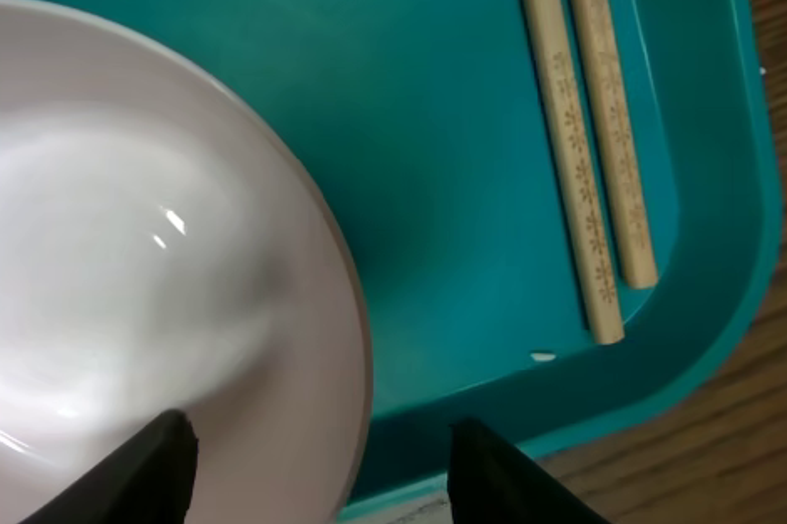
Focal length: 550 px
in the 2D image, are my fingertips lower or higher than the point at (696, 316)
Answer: Lower.
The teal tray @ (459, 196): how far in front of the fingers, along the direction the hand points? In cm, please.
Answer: About 5.6 cm.
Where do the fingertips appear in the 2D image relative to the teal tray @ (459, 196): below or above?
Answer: Below.
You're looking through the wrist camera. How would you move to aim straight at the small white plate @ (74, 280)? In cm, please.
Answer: 5.9 cm to the left, 0.8 cm up.
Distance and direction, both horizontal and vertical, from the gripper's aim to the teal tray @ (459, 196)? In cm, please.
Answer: 3.4 cm to the right, 2.4 cm up.
